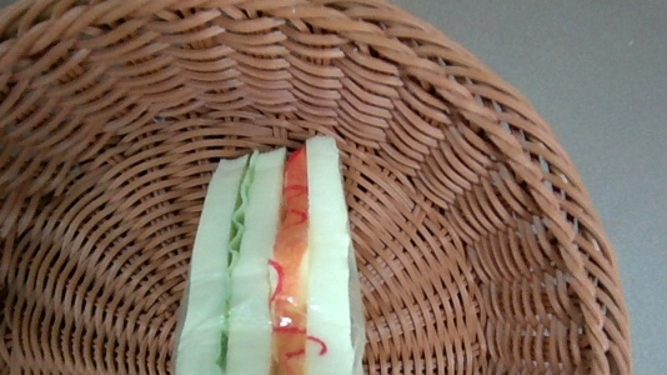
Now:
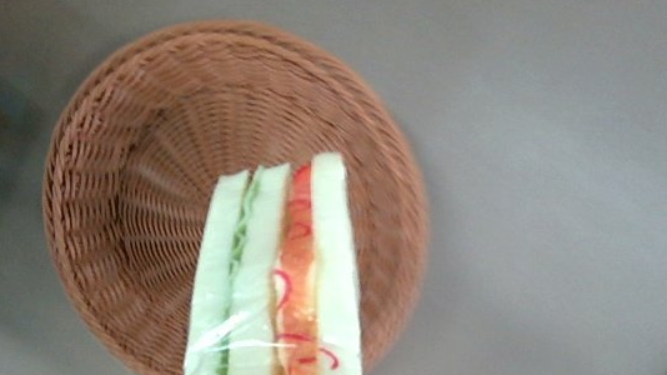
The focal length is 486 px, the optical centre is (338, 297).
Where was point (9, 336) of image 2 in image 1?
out of view
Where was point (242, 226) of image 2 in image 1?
moved
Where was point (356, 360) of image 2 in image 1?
moved
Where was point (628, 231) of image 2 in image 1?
out of view
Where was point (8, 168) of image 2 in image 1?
out of view
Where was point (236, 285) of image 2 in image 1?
moved
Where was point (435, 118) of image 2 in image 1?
[607, 218]
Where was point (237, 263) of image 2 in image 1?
moved
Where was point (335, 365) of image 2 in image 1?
moved
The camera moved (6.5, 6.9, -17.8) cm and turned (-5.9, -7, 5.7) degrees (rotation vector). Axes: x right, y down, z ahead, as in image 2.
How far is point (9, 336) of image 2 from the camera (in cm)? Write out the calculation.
In image 1: out of view, so can't triangulate
Estimated depth ~ 46.9 cm
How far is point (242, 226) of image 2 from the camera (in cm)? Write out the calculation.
In image 1: it moved, so can't triangulate
Estimated depth ~ 14.1 cm
